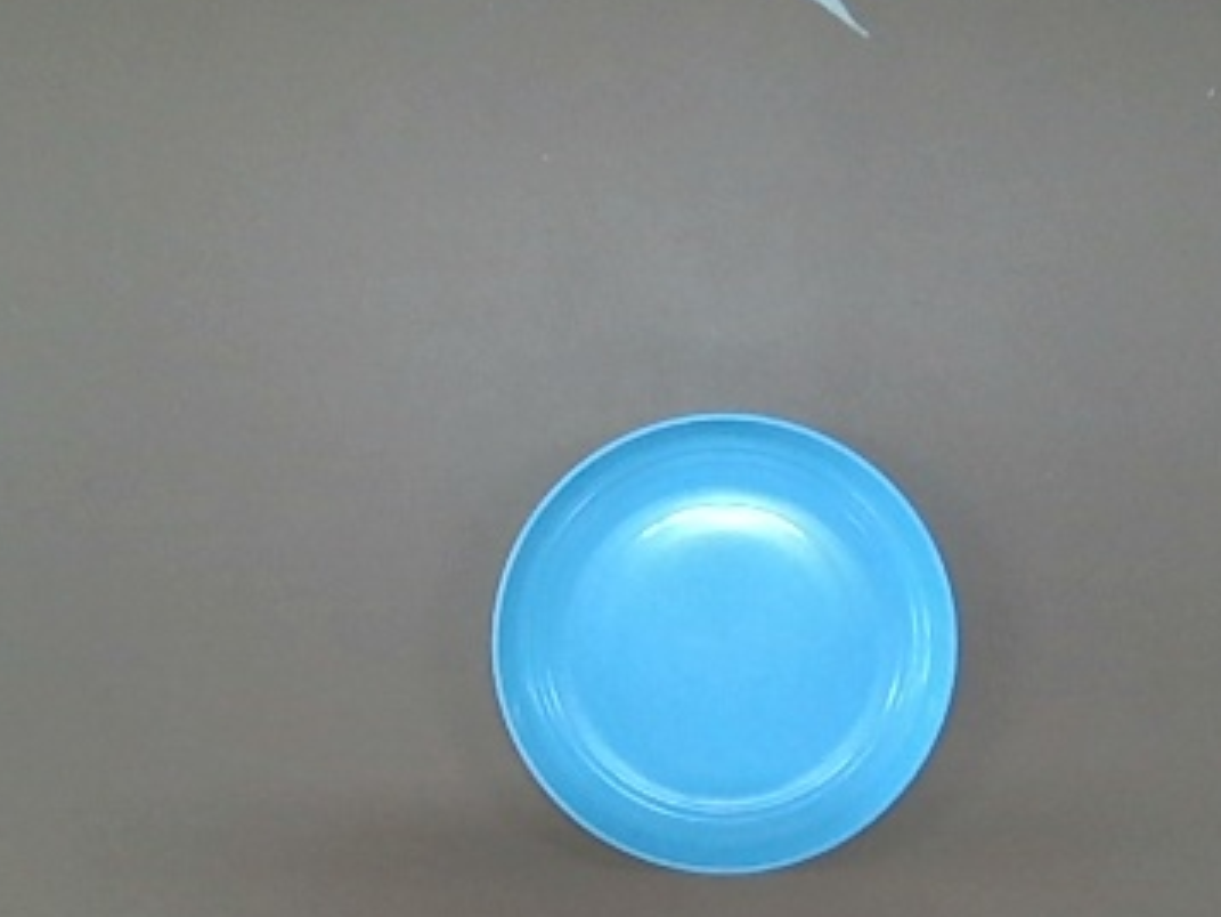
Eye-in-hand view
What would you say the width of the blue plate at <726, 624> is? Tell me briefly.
Around 0.197 m across.

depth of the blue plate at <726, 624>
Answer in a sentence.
The depth is 0.583 m.

